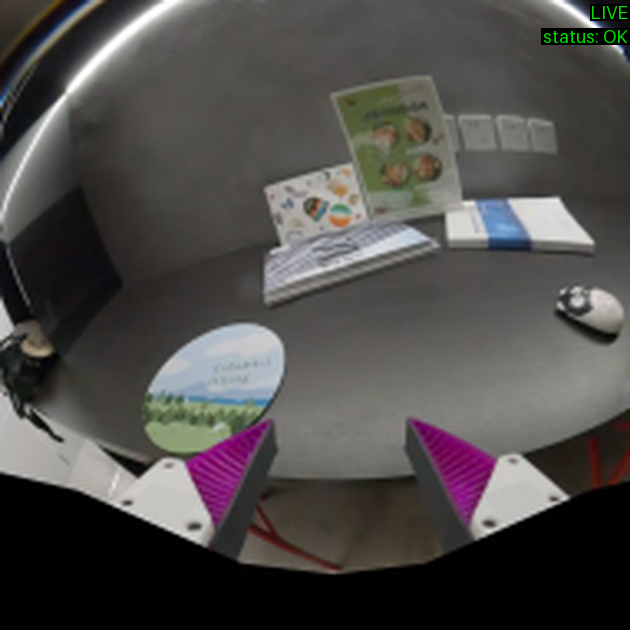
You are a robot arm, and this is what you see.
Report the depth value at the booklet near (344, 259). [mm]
About 500 mm.

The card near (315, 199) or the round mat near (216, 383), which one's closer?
The round mat.

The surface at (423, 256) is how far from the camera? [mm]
About 455 mm.

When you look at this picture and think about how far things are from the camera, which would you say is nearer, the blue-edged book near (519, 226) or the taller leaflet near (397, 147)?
The blue-edged book.

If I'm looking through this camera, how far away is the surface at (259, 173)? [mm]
About 643 mm.

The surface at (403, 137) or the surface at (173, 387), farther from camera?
The surface at (403, 137).

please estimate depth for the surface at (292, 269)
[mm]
About 529 mm.

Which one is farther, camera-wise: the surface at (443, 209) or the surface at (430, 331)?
The surface at (443, 209).

